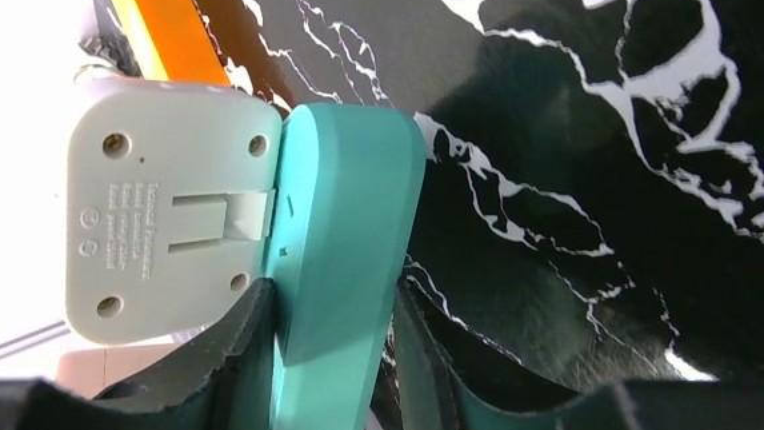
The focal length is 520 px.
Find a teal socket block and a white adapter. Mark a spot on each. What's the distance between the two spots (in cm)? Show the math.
Teal socket block: at (354, 160), depth ≈ 12.1 cm
White adapter: at (172, 162), depth ≈ 12.4 cm
Difference in the image plane ≈ 4.3 cm
Depth difference = 12.4 - 12.1 = 0.3 cm
Total distance = √(difference in the image plane² + depth difference²) = √(4.3² + 0.3²) = 4.3 cm
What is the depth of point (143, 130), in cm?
11.7
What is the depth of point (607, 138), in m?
0.107
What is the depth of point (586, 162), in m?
0.113
